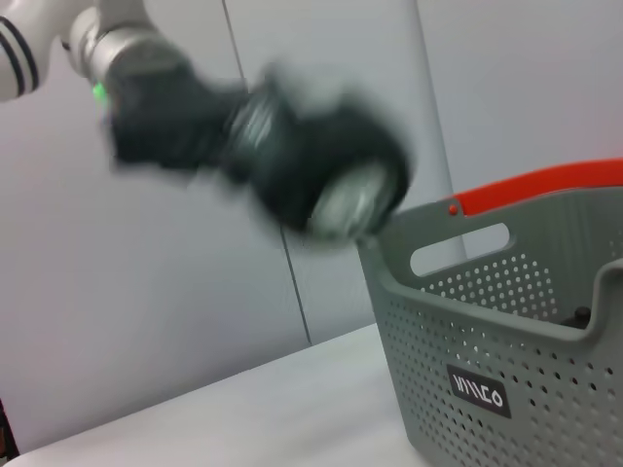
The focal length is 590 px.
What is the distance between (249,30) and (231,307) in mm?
382

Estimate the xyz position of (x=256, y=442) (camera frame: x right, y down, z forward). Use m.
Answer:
(-0.061, 0.209, 0.597)

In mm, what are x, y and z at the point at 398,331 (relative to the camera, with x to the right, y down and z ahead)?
(62, 73, 449)

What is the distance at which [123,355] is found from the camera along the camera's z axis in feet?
2.575

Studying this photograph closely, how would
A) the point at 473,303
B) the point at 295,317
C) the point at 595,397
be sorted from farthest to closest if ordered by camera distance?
1. the point at 295,317
2. the point at 473,303
3. the point at 595,397

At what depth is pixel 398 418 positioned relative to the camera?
57.2 cm

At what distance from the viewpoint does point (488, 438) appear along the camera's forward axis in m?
0.369

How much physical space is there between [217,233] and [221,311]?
0.366 feet

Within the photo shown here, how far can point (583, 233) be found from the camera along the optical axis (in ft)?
1.858

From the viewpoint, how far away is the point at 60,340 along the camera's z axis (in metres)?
0.755

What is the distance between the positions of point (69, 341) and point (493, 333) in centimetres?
60.1

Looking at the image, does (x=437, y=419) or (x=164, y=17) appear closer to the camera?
(x=437, y=419)

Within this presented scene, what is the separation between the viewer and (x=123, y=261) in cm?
77.4

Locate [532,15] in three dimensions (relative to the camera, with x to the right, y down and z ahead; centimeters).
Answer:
(23.2, -23.7, 64.2)

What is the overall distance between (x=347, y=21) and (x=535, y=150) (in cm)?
33.5

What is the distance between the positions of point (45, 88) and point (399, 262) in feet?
1.619

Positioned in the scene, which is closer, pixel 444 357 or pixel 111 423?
pixel 444 357

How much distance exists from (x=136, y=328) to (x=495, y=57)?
0.572 metres

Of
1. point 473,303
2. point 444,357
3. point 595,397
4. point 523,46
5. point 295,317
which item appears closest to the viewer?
point 595,397

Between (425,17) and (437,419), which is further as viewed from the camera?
(425,17)

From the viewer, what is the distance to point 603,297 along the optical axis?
0.811ft

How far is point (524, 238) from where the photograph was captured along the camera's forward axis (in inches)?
22.63

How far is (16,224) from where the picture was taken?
0.727 metres
